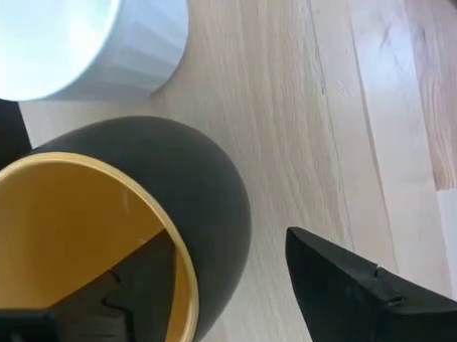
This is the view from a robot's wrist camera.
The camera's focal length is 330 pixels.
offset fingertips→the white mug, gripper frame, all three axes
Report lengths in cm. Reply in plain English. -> The fingertips need to go 7.7 cm left, 5.4 cm up and 3.3 cm forward.
